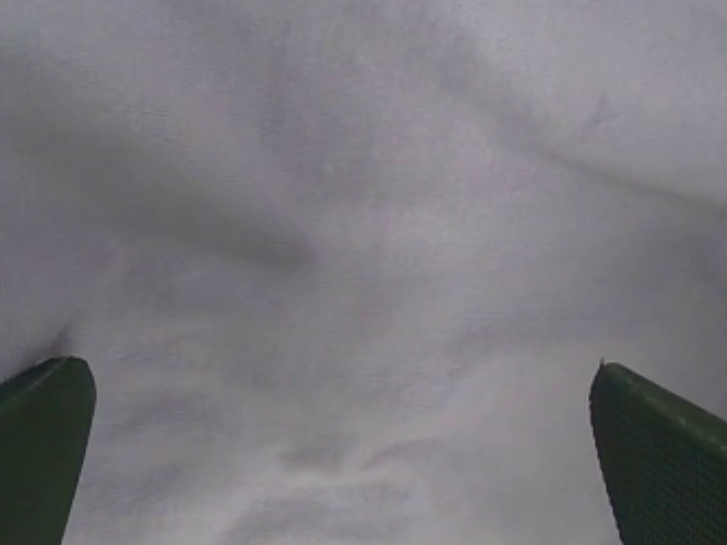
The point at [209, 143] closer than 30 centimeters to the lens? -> Yes
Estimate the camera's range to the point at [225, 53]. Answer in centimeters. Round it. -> The depth is 15 centimeters.
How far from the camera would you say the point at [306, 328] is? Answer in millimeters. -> Approximately 184 millimeters.
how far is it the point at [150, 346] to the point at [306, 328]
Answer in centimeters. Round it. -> Around 3 centimeters.
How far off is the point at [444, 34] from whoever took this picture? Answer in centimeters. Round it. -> 17 centimeters or so.
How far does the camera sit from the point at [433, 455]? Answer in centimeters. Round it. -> Depth: 22 centimeters.
